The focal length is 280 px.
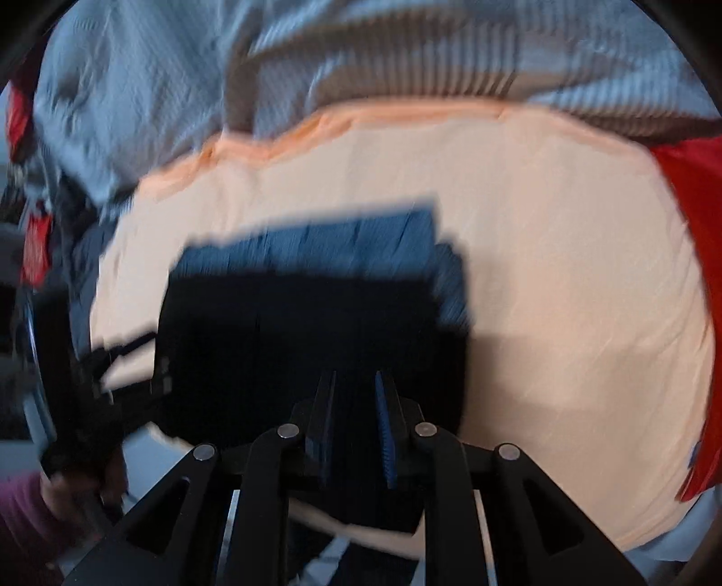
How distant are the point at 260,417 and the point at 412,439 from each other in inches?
4.67

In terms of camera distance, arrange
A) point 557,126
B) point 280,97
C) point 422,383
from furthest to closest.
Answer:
point 280,97, point 557,126, point 422,383

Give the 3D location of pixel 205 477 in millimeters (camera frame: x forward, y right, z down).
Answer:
(53, -39, 44)

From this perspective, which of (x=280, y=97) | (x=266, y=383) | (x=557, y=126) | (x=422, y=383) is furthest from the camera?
(x=280, y=97)

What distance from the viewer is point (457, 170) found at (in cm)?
23.4

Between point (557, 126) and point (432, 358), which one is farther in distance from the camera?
point (557, 126)

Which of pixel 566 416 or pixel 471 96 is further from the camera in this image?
pixel 471 96

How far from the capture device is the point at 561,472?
146 millimetres

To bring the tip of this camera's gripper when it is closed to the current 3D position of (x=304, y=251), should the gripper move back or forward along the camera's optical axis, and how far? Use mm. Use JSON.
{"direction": "forward", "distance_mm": 32}

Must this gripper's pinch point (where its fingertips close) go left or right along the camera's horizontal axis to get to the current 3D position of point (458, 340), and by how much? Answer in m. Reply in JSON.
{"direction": "right", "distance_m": 0.051}

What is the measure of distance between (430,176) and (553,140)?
0.485ft

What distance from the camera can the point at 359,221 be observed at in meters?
0.15

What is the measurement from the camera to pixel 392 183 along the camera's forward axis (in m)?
0.25

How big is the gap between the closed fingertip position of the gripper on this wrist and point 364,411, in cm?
2.0

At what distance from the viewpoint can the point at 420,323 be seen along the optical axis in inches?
5.30

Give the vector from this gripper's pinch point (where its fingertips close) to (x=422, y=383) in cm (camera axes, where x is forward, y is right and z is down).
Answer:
(0.3, 3.0, 0.2)

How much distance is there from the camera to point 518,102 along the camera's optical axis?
0.700 ft

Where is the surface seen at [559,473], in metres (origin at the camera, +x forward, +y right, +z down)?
(0.146, 0.154, 0.130)

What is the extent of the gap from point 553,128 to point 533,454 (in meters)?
0.31

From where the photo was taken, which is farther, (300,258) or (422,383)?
(300,258)

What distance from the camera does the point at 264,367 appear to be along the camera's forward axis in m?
0.16

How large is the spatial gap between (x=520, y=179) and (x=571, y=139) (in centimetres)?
9.8

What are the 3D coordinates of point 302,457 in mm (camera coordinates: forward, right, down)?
(69, -16, 42)

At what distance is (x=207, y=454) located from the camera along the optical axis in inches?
2.45

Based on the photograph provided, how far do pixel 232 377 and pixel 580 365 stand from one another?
0.826 ft

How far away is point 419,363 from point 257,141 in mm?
370

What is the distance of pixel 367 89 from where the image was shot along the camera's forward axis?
9.91 inches
